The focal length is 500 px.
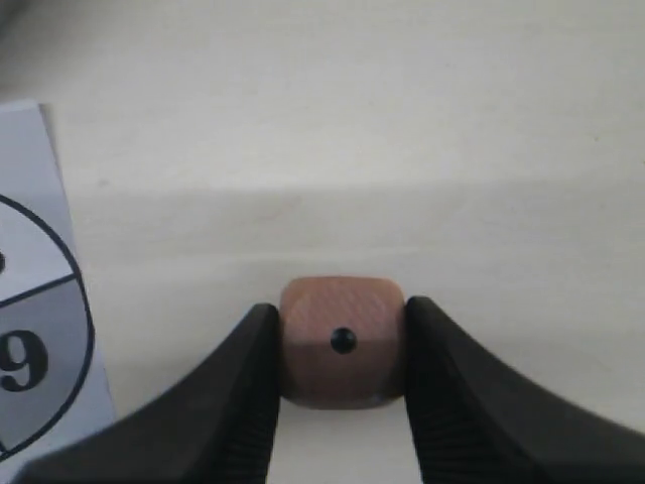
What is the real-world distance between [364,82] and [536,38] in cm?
7.4

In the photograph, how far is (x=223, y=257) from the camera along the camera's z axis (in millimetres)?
190

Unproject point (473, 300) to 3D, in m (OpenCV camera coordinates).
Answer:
(0.062, 0.032, 0.202)

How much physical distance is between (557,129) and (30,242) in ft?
0.686

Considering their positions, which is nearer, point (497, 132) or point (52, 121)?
point (52, 121)

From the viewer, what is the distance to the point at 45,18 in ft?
0.595

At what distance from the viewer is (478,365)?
0.083 metres

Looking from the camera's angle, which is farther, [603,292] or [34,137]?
[603,292]

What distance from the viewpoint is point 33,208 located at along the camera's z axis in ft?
0.596

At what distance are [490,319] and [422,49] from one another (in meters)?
0.112

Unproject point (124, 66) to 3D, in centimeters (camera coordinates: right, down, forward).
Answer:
(-7.3, -5.8, 18.5)

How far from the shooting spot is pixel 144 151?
0.186 metres

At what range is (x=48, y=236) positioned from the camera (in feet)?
0.599

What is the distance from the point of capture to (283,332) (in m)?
0.111

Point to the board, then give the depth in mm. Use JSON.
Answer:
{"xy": [35, 333], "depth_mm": 183}

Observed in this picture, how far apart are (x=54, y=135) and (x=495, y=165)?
169 mm

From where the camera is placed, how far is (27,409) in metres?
0.183

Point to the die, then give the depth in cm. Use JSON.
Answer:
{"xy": [343, 321], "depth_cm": 11.0}
